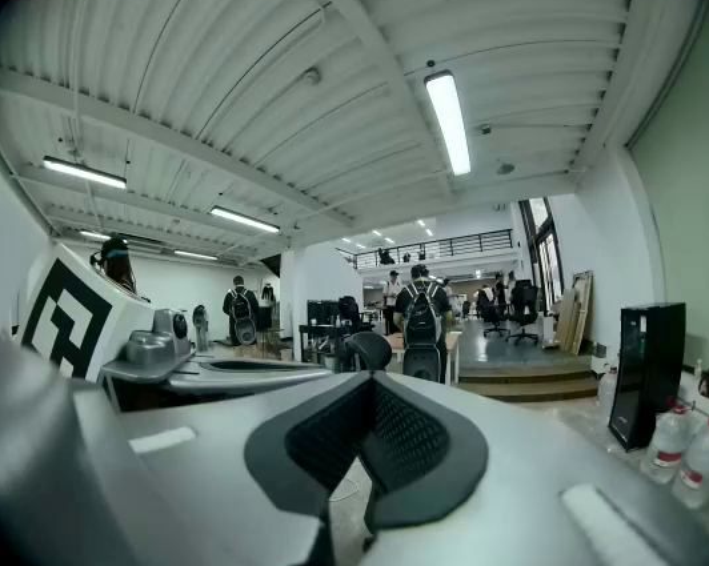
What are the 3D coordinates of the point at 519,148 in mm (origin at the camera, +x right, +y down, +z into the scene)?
(1748, -1475, 1497)

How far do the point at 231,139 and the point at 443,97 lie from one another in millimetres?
1857

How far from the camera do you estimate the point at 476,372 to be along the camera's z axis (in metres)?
2.289

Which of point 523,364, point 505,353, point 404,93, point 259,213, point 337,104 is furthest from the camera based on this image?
point 259,213

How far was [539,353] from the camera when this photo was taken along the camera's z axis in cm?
221.6

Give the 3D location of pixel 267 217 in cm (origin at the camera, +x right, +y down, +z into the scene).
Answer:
(-158.6, -115.5, 344.1)

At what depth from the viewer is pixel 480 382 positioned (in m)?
2.135

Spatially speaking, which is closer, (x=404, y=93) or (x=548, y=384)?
(x=404, y=93)

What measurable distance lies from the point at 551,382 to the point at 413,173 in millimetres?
3086

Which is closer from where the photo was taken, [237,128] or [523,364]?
[237,128]

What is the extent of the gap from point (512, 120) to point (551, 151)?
81.7 centimetres

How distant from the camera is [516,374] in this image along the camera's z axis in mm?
1913

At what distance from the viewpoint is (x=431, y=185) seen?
8.062 feet

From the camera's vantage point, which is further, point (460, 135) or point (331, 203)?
point (331, 203)

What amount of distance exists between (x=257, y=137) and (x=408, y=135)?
1.428 metres

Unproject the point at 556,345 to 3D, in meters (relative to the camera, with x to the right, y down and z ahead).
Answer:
(3.153, 1.047, 2.211)

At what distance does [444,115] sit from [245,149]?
186.2 cm

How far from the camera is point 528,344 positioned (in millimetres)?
2729

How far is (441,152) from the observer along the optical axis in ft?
5.874

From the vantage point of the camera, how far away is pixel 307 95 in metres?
1.178

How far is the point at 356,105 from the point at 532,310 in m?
3.989

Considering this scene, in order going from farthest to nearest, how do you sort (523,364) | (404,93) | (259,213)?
(259,213) → (523,364) → (404,93)

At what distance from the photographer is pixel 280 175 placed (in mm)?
2237
